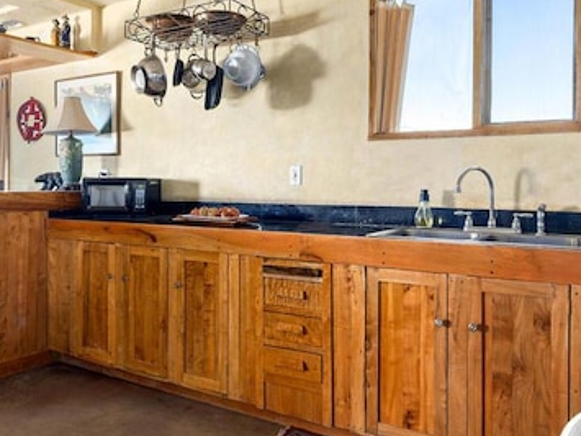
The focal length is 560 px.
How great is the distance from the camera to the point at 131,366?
2.89 m

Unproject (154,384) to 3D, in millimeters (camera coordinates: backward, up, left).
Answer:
(-2916, -861, 710)

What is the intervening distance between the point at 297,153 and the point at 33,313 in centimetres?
179

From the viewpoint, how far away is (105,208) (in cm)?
332

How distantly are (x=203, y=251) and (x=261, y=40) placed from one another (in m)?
1.30

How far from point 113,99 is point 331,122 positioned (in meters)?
1.66

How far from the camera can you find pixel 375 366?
7.24ft

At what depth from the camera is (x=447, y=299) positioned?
6.76 feet

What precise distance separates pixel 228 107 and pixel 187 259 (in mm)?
1045

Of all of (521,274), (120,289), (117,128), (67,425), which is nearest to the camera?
(521,274)

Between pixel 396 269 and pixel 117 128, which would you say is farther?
pixel 117 128

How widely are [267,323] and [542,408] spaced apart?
1086 mm

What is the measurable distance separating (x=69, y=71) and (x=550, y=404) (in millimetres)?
3646

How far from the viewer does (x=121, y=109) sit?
373 centimetres

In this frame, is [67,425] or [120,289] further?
[120,289]

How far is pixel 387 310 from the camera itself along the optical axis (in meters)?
2.18

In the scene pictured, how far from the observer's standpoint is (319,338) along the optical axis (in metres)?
2.32

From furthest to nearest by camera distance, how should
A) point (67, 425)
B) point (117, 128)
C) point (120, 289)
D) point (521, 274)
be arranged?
point (117, 128)
point (120, 289)
point (67, 425)
point (521, 274)

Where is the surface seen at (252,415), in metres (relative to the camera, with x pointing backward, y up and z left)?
(-2.58, -0.90, 0.18)

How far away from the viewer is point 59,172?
3.75 metres

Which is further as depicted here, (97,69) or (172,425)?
(97,69)

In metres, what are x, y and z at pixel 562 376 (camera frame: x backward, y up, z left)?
(-1.90, -0.52, -0.89)

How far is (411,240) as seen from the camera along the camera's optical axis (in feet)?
6.98
